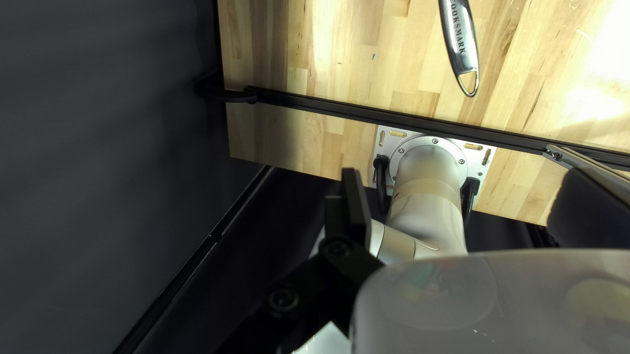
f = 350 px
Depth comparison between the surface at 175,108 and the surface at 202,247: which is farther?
I'd go with the surface at 202,247.
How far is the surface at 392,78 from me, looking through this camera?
Estimated at 53.4 cm.
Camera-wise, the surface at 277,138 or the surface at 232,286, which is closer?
Looks like the surface at 277,138.
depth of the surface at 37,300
Estimated at 44.0 cm.
